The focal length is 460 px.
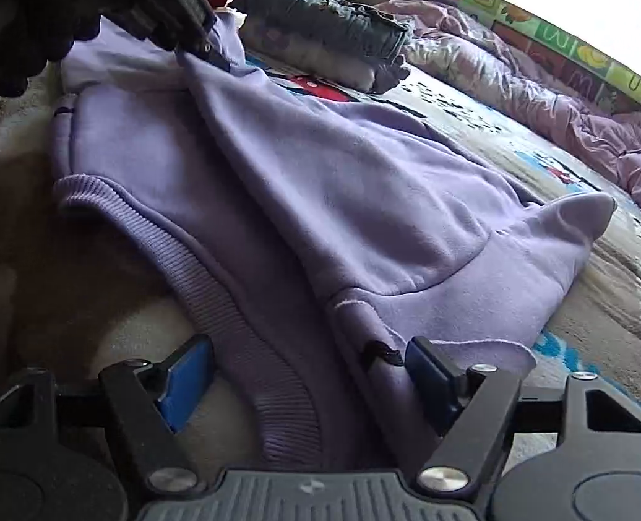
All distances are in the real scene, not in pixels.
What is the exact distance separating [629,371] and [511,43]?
177.3 cm

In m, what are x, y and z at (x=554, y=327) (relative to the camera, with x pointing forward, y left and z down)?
(0.248, -0.139, 0.041)

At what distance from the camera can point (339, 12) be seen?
0.560m

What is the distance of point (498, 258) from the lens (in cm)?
23.3

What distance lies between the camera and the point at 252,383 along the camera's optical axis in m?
0.145

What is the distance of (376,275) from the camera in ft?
0.607

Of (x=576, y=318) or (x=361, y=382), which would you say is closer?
(x=361, y=382)

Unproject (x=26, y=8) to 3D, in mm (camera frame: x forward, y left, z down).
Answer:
(191, 164, -139)

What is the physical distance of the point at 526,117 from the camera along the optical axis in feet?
4.411

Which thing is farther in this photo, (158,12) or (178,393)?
(158,12)

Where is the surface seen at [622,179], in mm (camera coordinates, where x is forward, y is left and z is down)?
(1218, -956, -245)

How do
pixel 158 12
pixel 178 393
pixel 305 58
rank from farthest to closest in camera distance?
pixel 305 58 → pixel 158 12 → pixel 178 393

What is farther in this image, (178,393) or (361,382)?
(361,382)

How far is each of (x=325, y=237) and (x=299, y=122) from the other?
0.261 ft

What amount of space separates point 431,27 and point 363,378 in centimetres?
174.5

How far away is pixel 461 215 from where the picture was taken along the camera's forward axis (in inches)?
9.30

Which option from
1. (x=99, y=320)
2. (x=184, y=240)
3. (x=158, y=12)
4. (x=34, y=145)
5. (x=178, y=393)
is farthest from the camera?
(x=158, y=12)

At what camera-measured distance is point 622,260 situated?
0.462 m

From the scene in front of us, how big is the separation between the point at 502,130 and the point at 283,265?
3.076 feet

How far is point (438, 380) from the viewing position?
4.20 inches

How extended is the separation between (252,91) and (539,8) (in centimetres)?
190.7

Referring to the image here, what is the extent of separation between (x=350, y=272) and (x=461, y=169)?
25.8 cm

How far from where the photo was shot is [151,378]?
0.097 m
